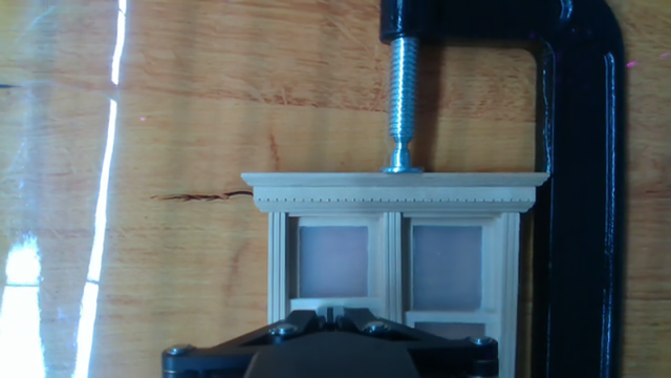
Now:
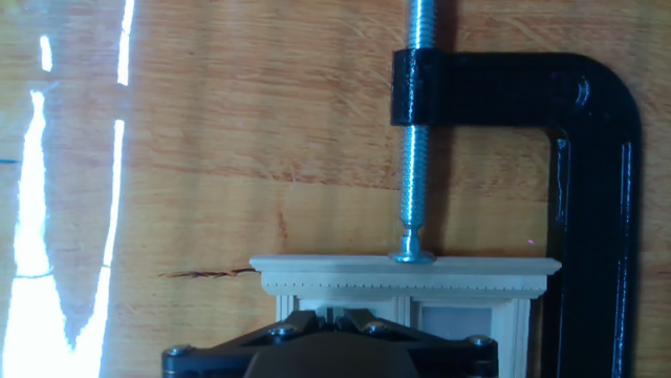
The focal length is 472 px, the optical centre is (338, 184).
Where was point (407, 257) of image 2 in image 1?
[397, 168]
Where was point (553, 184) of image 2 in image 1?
[539, 102]
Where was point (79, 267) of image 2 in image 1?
[71, 191]
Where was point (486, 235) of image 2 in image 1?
[476, 156]
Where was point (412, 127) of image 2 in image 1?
[401, 40]
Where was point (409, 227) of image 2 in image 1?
[399, 140]
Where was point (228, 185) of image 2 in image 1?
[220, 108]
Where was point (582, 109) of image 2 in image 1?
[566, 25]
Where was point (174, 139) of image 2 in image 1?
[167, 62]
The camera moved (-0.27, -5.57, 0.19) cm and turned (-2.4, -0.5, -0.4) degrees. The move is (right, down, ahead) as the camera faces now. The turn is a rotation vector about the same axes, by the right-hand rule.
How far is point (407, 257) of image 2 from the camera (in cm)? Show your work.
Match in image 1: (397, 168)
Lens distortion: small
With the camera's turn undone = (397, 168) rotated by (2.4, 0.5, 0.4) degrees = (402, 149)
Disparity in y = 149 − 257 = -108 px
Pixels from centre = 149 − 184 = -35 px
Depth = (focal length × move down − pixels from centre × move ahead) / disparity = (472 × (-5.57) − (-35) × 0.19) / (-108) = (-2629.04 − (-6.65)) / (-108) = -2622.39 / (-108) = 24.3 cm
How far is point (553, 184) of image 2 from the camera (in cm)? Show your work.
Match in image 1: (539, 102)
Lens distortion: small
With the camera's turn undone = (539, 102) rotated by (2.4, 0.5, 0.4) degrees = (546, 83)
Disparity in y = 83 − 184 = -101 px
Pixels from centre = 83 − 184 = -101 px
Depth = (focal length × move down − pixels from centre × move ahead) / disparity = (472 × (-5.57) − (-101) × 0.19) / (-101) = (-2629.04 − (-19.19)) / (-101) = -2609.85 / (-101) = 25.8 cm
